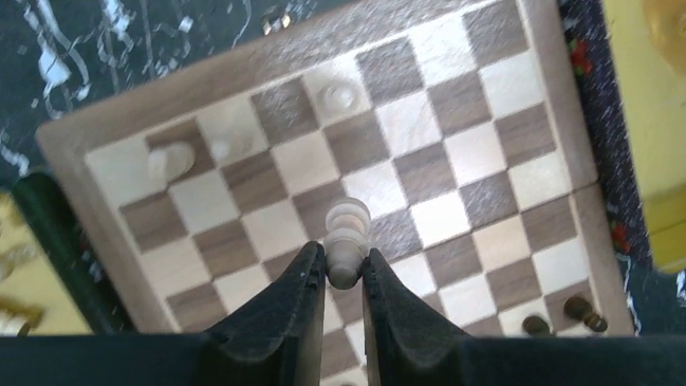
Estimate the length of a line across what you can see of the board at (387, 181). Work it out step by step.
Real size ~ 28.8 cm
Edges: (96, 251), (586, 134)
Size in the image = sqrt((586 - 96)**2 + (251 - 134)**2) = 504 px
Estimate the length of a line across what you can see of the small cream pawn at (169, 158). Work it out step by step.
Real size ~ 1.8 cm
Edges: (165, 145), (176, 178)
Size in the image = sqrt((176 - 165)**2 + (178 - 145)**2) = 35 px
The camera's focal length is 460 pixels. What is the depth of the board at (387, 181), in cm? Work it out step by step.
Depth = focal length * real size / size in the image = 460 * 28.8 / 504 = 26.3 cm
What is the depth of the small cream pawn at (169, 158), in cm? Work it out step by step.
Depth = focal length * real size / size in the image = 460 * 1.8 / 35 = 23.7 cm
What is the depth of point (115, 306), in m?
0.263
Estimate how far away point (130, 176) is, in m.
0.250
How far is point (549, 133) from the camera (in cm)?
26.1
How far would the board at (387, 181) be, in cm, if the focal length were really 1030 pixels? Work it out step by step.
Depth = focal length * real size / size in the image = 1030 * 28.8 / 504 = 58.9 cm
